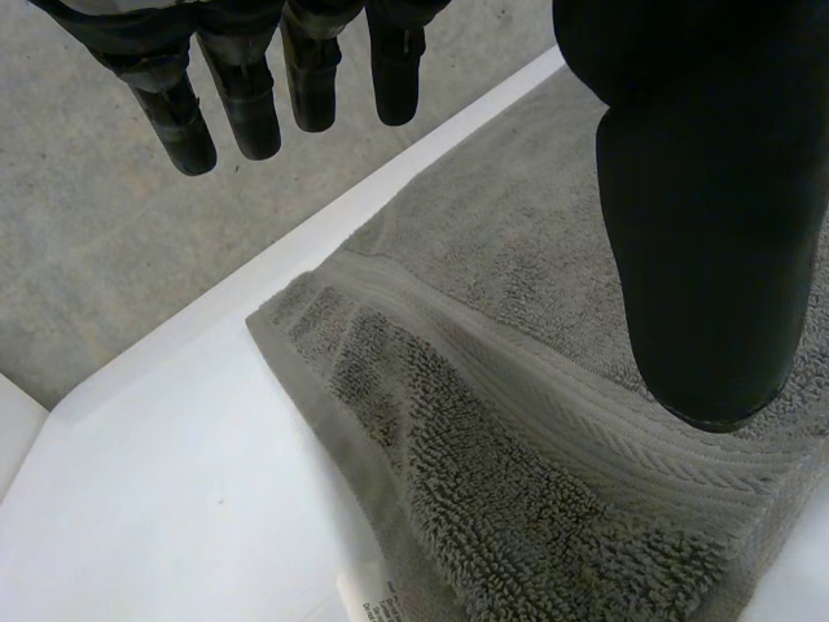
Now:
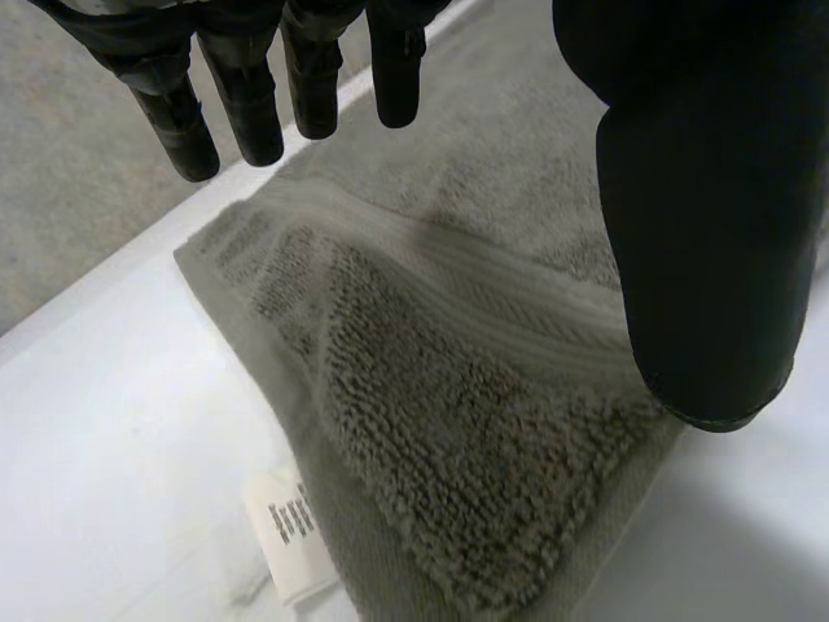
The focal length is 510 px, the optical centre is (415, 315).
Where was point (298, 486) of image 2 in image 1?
[388, 584]
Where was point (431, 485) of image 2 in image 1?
[521, 604]
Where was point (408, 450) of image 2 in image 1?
[497, 566]
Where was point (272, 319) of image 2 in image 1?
[350, 404]
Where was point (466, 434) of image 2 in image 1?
[549, 552]
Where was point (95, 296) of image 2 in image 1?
[169, 353]
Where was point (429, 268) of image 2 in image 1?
[502, 372]
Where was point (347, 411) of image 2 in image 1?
[436, 519]
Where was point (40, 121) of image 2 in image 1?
[130, 190]
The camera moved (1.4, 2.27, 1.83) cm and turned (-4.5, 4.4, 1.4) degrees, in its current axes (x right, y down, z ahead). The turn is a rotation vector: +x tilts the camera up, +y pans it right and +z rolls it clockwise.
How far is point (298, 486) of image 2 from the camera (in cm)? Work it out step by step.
Same point in image 1: (388, 584)
Lens distortion: small
Corrected for the turn = (388, 584) rotated by (4.5, -4.4, -1.4) degrees = (356, 537)
Shift in x = 356 - 298 = 58 px
Pixels from centre = 356 - 415 = -59 px
Depth = (focal length * move right - pixels from centre * move ahead) / shift = (510 * 1.4 - (-59) * 1.83) / 58 = (714 - (-107.97)) / 58 = 821.97 / 58 = 14.2 cm
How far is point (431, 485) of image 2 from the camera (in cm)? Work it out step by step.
Same point in image 1: (521, 604)
Lens distortion: small
Corrected for the turn = (521, 604) rotated by (4.5, -4.4, -1.4) degrees = (484, 548)
Shift in y = 548 - 485 = 63 px
Pixels from centre = 548 - 315 = 233 px
Depth = (focal length * move down - pixels from centre * move ahead) / shift = (510 * 2.27 - 233 * 1.83) / 63 = (1157.7 - 426.39) / 63 = 731.31 / 63 = 11.6 cm
